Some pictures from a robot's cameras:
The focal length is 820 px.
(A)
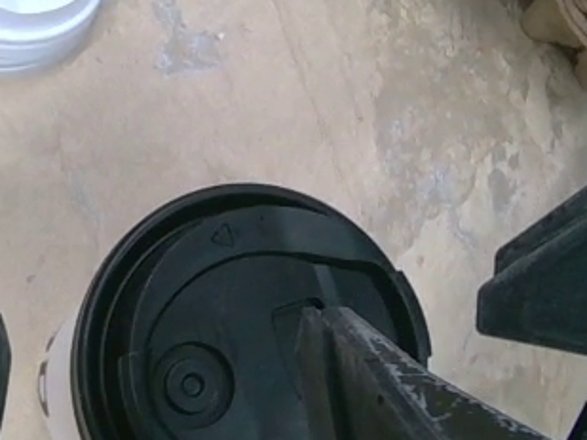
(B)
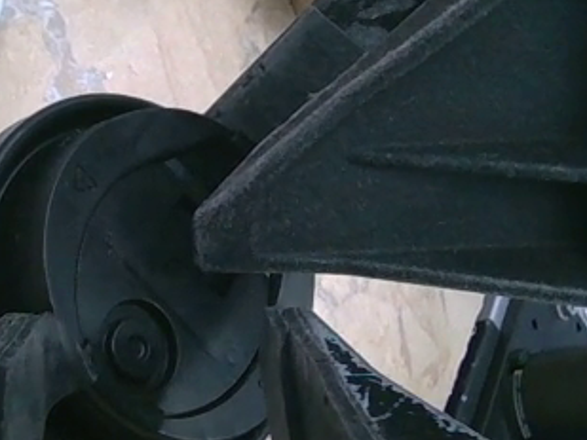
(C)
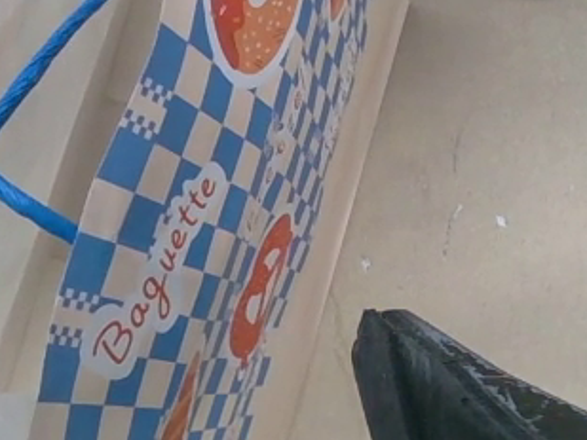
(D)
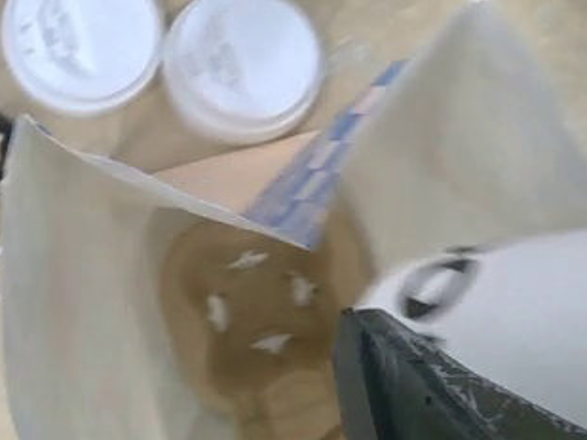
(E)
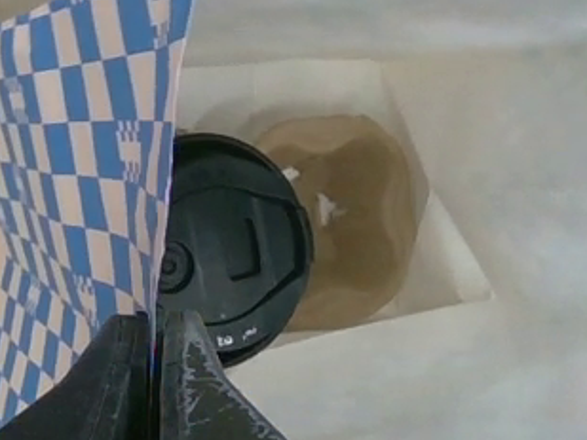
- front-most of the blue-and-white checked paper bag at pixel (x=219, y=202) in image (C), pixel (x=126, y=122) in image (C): pixel (x=126, y=122) in image (C)
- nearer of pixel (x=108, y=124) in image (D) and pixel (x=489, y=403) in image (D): pixel (x=489, y=403) in image (D)
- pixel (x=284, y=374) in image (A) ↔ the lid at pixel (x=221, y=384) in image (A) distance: 1.5 centimetres
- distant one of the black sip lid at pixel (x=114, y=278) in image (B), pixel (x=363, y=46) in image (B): pixel (x=363, y=46) in image (B)
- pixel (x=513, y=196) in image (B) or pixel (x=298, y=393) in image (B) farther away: pixel (x=513, y=196) in image (B)
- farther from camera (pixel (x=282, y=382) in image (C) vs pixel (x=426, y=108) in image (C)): pixel (x=426, y=108) in image (C)
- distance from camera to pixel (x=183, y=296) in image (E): 28.7 centimetres
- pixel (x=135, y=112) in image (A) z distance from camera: 32.3 centimetres
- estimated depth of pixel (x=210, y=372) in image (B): 16.7 centimetres
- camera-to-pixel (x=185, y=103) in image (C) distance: 18.0 centimetres
